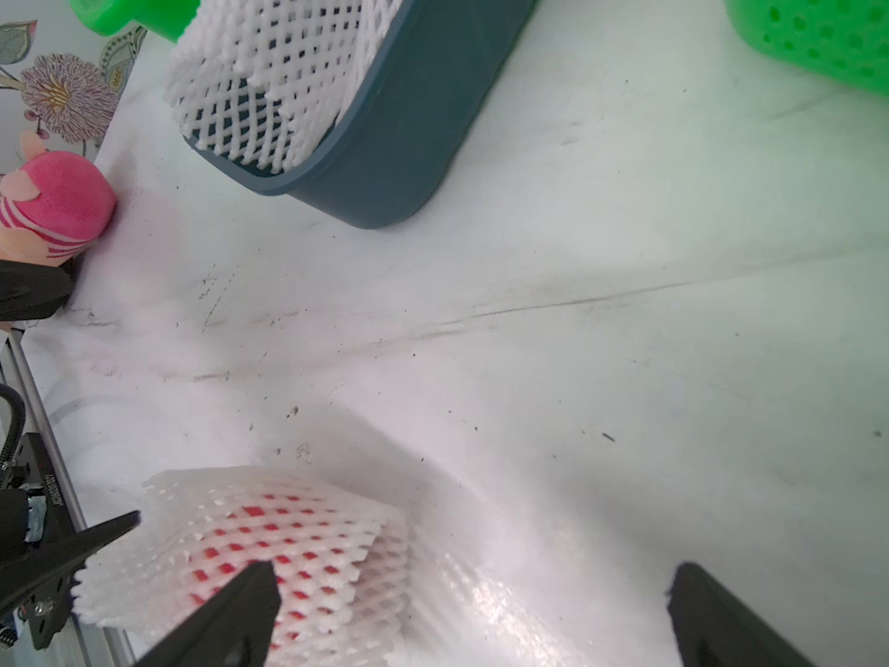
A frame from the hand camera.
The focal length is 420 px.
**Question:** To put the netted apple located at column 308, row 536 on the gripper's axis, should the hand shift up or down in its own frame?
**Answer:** In the gripper's frame, the vertical direction toward the netted apple located at column 308, row 536 is down.

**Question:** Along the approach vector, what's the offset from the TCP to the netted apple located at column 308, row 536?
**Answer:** The axial distance from the jaws to the netted apple located at column 308, row 536 is 54 mm.

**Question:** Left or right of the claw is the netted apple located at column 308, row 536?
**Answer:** Aligning the TCP with the netted apple located at column 308, row 536 requires a shift to the left.

